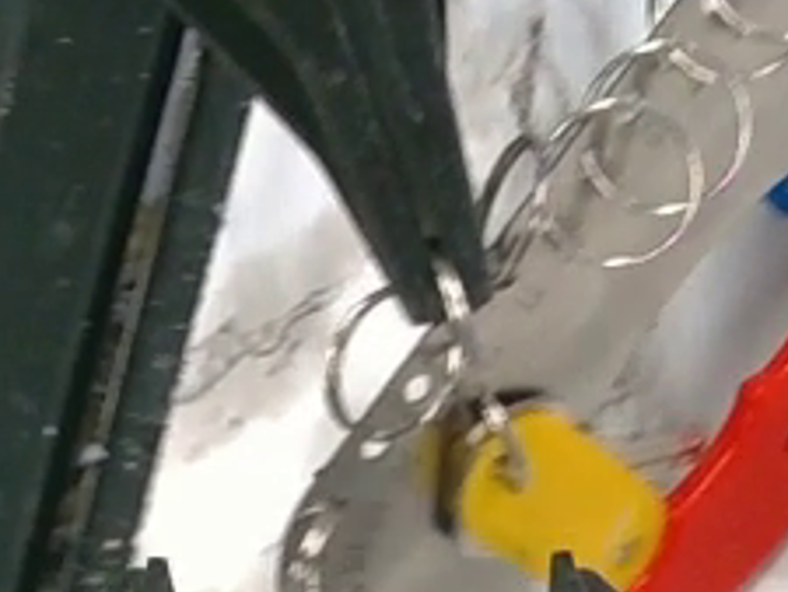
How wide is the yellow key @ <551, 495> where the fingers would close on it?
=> 2.1 cm
